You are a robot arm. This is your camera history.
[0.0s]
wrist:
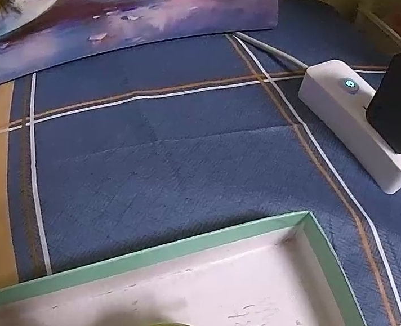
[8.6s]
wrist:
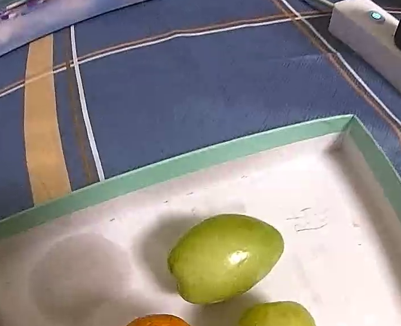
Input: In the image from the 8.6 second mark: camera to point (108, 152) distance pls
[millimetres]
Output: 210
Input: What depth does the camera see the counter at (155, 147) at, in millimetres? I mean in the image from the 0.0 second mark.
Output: 238
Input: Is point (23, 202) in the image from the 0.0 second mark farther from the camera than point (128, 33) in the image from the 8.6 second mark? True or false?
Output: false
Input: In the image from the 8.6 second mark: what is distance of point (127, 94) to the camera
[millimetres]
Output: 239
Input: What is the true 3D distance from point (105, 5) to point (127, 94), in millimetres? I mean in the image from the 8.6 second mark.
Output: 139
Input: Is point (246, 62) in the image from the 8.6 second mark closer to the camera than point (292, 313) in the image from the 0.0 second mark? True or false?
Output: false
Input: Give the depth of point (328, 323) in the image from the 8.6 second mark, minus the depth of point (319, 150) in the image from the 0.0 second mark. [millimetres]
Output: -104
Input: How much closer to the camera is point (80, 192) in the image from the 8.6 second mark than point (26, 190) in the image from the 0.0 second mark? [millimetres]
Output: 42
